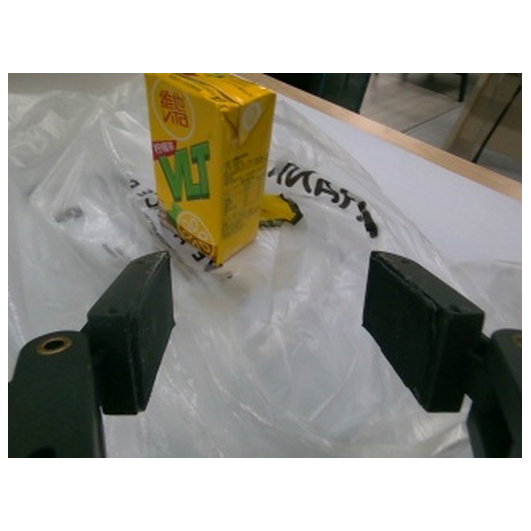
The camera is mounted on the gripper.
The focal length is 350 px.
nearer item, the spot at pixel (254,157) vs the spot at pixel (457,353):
the spot at pixel (457,353)
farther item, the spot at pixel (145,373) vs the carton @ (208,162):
the carton @ (208,162)
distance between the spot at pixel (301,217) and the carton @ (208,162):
10.4 cm
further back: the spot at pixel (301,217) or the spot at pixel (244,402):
the spot at pixel (301,217)
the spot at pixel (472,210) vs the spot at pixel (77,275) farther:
the spot at pixel (472,210)
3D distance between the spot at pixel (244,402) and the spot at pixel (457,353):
11.7 cm
